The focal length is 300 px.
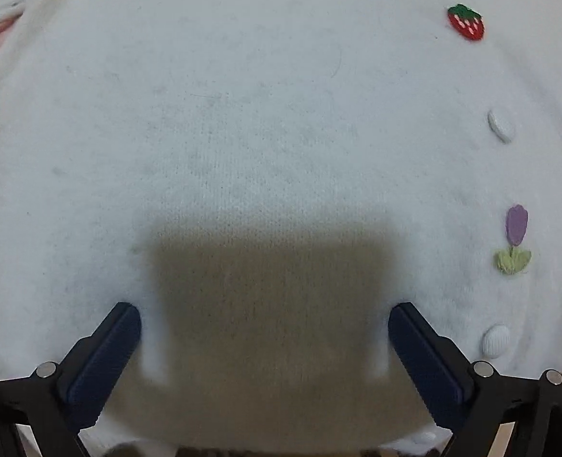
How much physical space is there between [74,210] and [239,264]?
0.062 m

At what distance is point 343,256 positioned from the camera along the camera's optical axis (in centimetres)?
8.9

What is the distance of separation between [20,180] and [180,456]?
0.433 ft

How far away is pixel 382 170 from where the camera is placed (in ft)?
0.294

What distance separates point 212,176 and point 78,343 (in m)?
0.068

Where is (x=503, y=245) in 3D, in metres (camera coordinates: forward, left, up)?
(0.089, -0.084, -0.007)

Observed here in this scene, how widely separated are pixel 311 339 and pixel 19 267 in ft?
0.377

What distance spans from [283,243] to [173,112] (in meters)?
0.056

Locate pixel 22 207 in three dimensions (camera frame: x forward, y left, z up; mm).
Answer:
(83, 101, 7)

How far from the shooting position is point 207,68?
0.090 meters

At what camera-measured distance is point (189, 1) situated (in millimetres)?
93

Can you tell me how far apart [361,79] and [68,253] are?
0.394 ft

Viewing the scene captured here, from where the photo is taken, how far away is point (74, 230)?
0.278 feet

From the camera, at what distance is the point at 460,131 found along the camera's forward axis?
9.0cm

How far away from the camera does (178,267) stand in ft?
0.285

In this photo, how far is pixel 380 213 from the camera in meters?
0.089

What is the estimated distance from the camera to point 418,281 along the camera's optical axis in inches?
3.55

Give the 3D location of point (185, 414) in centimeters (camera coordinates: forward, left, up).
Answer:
(9.2, 3.5, -7.1)
